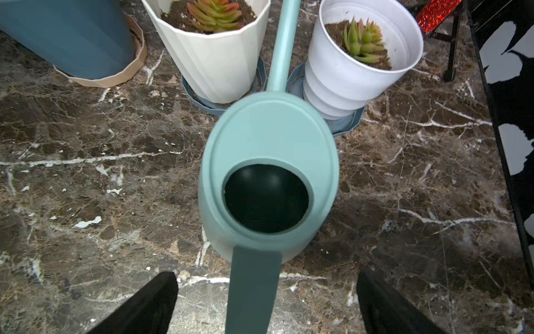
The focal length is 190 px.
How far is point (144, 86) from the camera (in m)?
0.298
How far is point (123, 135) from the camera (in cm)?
27.3
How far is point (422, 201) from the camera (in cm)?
29.7
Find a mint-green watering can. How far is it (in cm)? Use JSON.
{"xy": [269, 169], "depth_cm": 11.3}
